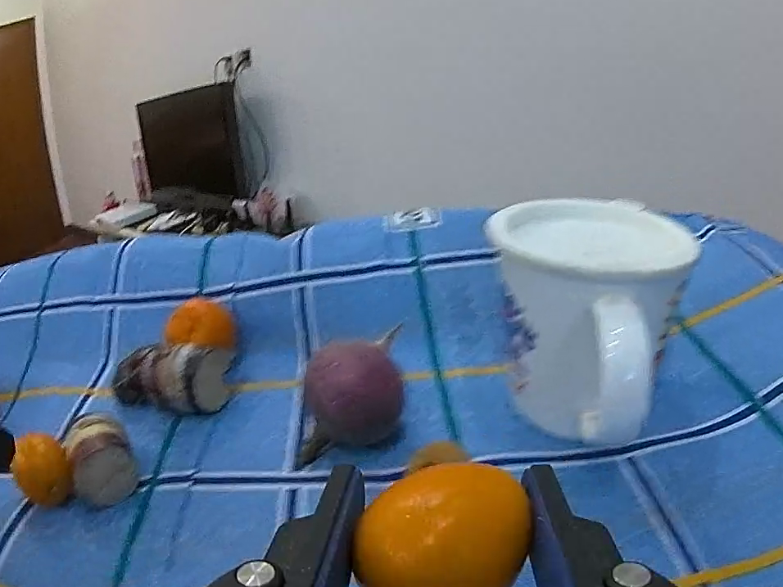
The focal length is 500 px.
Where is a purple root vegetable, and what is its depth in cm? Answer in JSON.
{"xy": [352, 381], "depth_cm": 21.8}
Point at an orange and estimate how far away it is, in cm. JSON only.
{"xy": [439, 551], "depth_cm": 9.0}
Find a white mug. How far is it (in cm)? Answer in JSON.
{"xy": [594, 274], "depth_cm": 18.7}
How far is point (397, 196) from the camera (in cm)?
143.2
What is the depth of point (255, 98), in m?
1.573
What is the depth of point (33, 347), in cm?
30.1
